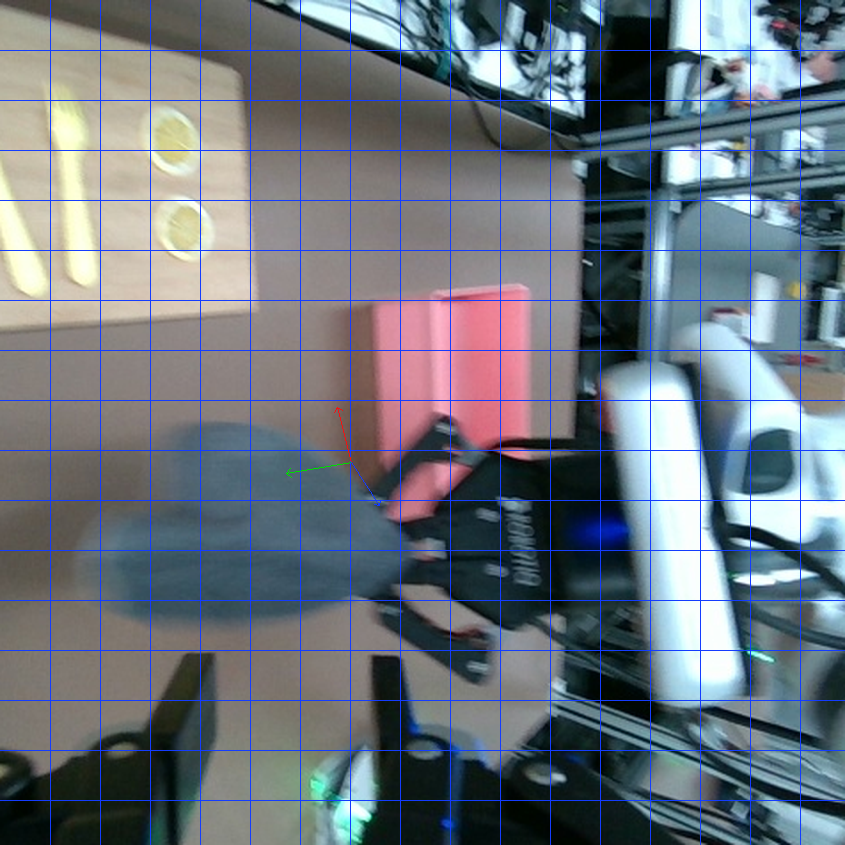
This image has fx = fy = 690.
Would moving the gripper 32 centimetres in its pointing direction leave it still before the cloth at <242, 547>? No
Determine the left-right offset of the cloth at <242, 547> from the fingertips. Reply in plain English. The sideways correction needed to align the end effector with the cloth at <242, 547> is 3.1 centimetres left.
